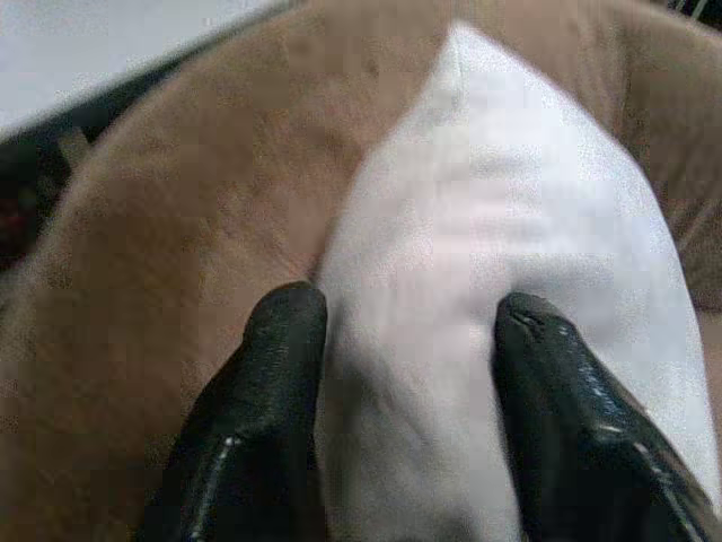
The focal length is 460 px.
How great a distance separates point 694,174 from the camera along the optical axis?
1.725 feet

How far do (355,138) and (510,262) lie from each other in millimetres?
230

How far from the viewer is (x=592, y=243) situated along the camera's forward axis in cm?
11.0

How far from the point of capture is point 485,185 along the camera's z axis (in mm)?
113

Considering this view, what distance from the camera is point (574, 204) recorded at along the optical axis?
11.5 cm

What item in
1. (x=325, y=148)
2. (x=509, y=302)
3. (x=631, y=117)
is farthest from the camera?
(x=631, y=117)

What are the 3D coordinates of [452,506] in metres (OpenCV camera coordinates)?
(0.013, 0.035, 0.068)

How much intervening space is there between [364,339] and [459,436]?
2.4 cm

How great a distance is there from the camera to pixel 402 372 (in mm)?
77

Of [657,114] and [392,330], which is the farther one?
[657,114]

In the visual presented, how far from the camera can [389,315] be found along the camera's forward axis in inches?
3.35

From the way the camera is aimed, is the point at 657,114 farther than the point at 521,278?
Yes

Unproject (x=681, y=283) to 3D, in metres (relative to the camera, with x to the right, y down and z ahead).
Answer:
(0.107, 0.004, 0.154)

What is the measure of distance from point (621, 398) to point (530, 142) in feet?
0.281

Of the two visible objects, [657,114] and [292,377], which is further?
[657,114]

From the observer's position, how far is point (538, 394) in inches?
2.65

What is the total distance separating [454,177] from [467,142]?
0.069 ft

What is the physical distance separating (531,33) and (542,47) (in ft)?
0.058

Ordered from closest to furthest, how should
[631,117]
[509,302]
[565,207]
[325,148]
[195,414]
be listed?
1. [195,414]
2. [509,302]
3. [565,207]
4. [325,148]
5. [631,117]

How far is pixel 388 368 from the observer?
0.259 feet

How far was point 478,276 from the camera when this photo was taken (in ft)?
0.287

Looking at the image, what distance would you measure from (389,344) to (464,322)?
0.045 ft

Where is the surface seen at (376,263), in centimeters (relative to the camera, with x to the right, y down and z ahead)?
(0.3, -0.2, 9.8)
